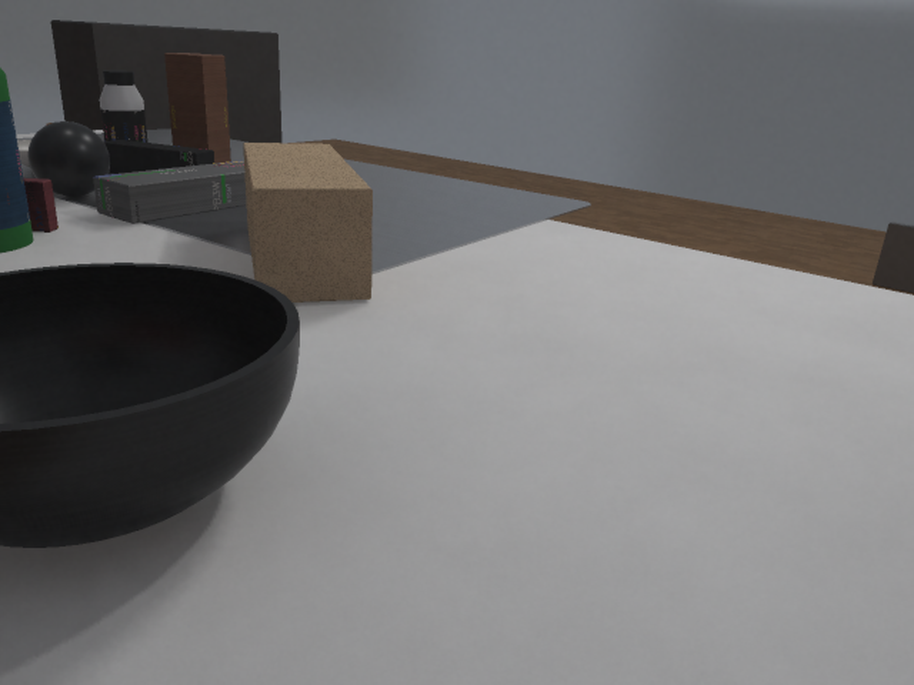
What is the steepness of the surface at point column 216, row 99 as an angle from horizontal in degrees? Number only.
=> 90
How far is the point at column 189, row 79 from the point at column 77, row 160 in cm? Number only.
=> 21
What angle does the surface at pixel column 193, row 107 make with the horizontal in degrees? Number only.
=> 90
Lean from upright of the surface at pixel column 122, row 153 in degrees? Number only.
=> 1
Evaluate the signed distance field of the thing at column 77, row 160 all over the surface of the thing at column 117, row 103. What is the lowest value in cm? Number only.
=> 14
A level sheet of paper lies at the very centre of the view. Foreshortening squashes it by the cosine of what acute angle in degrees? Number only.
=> 68
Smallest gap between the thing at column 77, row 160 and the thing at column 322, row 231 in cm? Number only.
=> 16
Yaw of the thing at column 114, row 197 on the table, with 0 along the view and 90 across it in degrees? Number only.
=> 35
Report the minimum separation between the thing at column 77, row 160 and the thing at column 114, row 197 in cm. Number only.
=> 4
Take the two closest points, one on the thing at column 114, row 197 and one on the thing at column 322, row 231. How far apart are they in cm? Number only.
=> 6
